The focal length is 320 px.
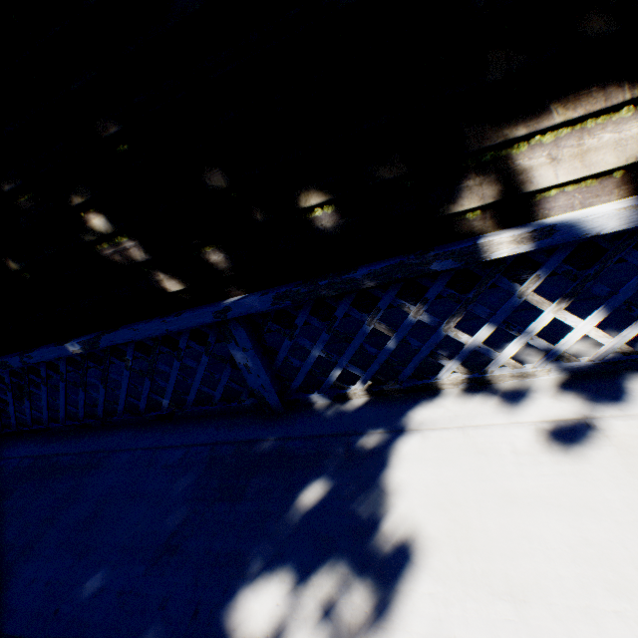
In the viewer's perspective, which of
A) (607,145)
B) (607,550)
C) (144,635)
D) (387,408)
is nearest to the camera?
(607,550)

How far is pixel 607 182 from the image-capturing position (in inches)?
57.4

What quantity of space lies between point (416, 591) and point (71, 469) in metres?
3.16

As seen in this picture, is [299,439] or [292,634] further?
[299,439]

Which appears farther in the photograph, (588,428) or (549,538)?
(588,428)

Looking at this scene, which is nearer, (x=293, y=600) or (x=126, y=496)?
(x=293, y=600)

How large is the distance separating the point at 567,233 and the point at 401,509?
1.58m

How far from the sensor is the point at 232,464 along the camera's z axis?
2.33 m

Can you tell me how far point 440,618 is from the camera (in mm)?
1244

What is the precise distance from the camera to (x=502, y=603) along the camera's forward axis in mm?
1223

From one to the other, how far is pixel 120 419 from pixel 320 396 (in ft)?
7.41

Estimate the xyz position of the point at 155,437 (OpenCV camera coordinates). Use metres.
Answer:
(-1.52, 1.10, 2.96)

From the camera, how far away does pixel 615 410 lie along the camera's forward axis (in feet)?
5.70

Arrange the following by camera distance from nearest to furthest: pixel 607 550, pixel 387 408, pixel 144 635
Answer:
pixel 607 550
pixel 144 635
pixel 387 408

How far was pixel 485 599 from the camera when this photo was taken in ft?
4.09

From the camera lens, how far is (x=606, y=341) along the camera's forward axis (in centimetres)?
191

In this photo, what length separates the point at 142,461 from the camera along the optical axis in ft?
8.89

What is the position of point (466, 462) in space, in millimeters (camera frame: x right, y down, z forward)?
(812, 790, 1762)

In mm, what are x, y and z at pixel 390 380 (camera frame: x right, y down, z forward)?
(573, 492, 2562)

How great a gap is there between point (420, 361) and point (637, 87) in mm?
1655

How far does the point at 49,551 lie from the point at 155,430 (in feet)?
3.47

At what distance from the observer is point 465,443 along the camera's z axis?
6.11 feet

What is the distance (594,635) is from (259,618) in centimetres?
129
